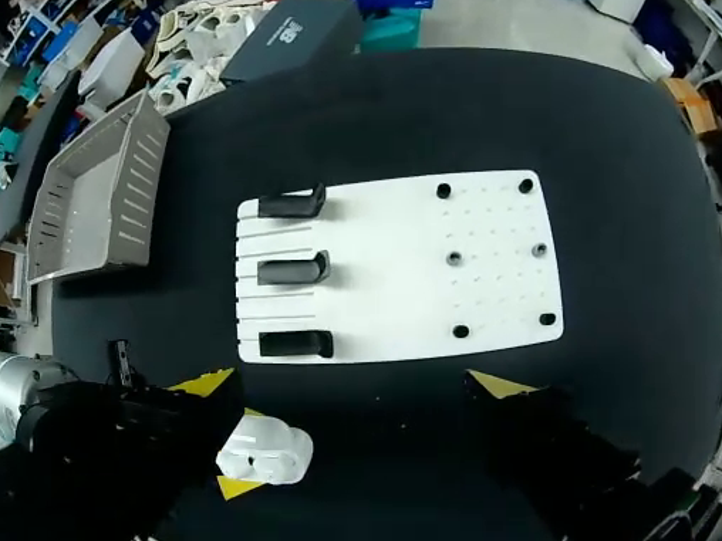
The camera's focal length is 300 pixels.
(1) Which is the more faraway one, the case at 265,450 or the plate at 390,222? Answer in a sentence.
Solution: Of the case at 265,450 and the plate at 390,222, the more distant from the viewpoint is the plate.
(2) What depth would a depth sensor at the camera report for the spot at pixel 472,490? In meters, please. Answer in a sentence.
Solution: Looking through the camera, the spot at pixel 472,490 is about 0.218 m away.
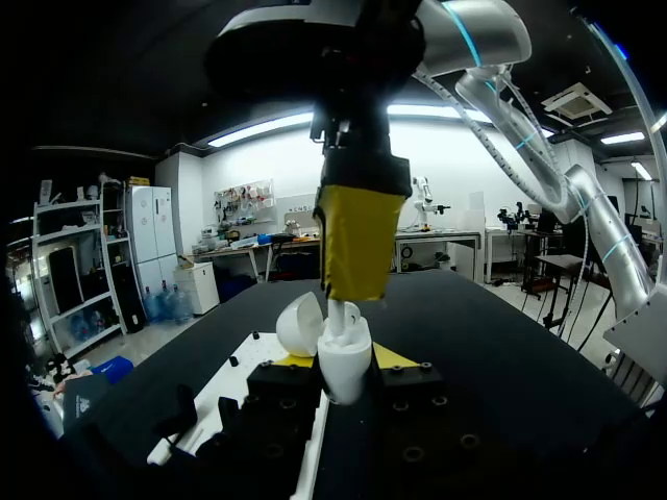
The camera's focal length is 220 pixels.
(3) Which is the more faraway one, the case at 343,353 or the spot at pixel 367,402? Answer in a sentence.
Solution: Of the case at 343,353 and the spot at pixel 367,402, the more distant from the viewpoint is the spot at pixel 367,402.
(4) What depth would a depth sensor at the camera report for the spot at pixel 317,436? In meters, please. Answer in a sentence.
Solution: Looking through the camera, the spot at pixel 317,436 is about 0.149 m away.
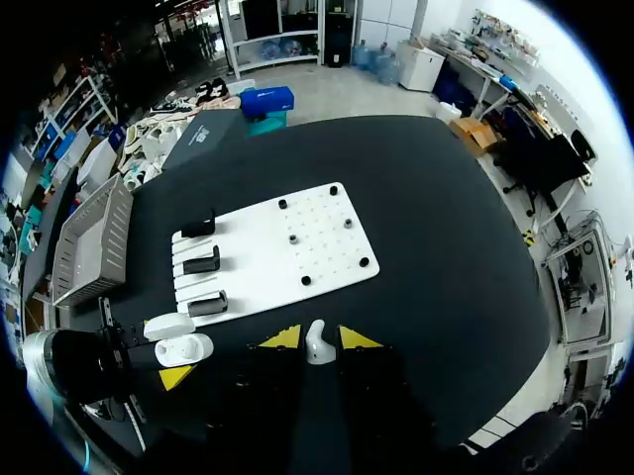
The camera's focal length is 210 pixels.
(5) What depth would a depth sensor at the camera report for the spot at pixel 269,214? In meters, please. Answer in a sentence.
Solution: Looking through the camera, the spot at pixel 269,214 is about 0.302 m away.
